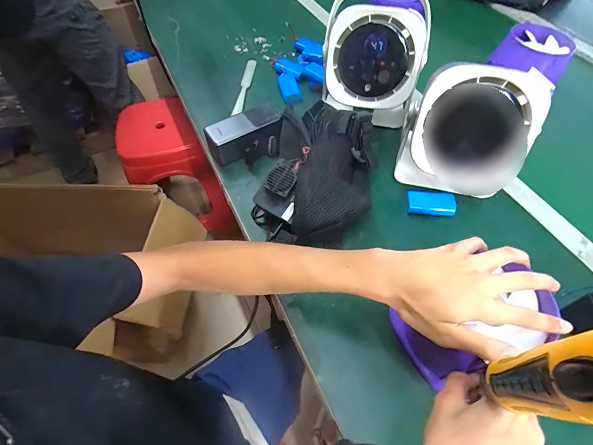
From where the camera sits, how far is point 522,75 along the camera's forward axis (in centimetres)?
38.8

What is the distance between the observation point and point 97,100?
3.812 feet

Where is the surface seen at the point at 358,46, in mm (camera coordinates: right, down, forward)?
(93, -266, 506)

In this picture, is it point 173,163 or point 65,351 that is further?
point 173,163

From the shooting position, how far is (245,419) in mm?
552

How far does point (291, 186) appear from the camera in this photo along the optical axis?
448 millimetres

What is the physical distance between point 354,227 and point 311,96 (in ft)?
1.13

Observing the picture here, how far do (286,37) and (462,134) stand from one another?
523 millimetres

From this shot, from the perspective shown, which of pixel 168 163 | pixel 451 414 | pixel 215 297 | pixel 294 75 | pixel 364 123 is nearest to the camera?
pixel 451 414

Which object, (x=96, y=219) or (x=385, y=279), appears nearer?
(x=385, y=279)

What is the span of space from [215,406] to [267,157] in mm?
416

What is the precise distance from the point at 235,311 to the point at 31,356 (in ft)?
3.09

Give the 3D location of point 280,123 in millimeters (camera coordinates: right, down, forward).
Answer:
(-27, -166, 562)

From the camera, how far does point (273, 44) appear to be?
788 millimetres

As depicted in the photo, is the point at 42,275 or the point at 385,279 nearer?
the point at 42,275

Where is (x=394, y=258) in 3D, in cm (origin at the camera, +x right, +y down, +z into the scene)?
(9.6, 3.6, 33.0)

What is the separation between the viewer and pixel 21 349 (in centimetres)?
23.0

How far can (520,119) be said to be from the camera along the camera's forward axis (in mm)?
405

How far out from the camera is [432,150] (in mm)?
464

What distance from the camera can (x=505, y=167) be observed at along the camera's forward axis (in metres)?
0.44

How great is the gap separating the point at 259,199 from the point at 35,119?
1211 mm

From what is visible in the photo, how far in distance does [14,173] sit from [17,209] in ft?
1.81

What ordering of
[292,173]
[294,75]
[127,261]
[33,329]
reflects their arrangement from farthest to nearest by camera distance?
[294,75]
[292,173]
[127,261]
[33,329]
